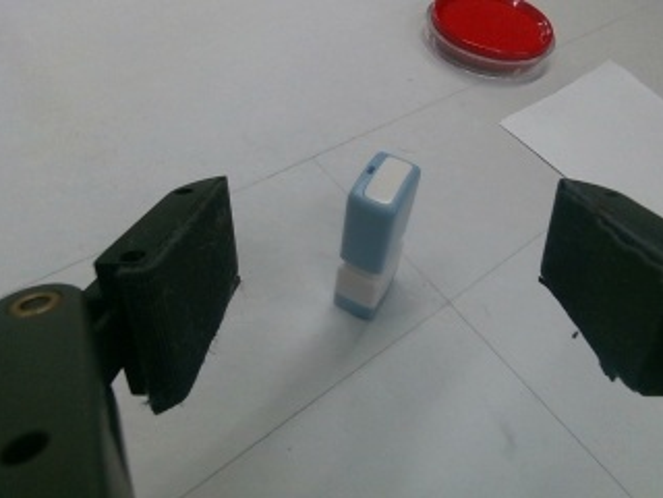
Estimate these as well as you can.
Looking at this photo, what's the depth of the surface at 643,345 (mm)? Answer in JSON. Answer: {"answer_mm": 75}
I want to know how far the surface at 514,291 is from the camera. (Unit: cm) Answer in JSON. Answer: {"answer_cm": 17.4}
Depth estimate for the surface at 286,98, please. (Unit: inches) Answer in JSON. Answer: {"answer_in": 9.1}
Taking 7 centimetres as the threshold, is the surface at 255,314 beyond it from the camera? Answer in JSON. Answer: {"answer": true}
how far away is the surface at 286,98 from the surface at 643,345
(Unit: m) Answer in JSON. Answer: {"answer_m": 0.198}
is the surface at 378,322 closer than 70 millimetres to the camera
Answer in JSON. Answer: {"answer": false}
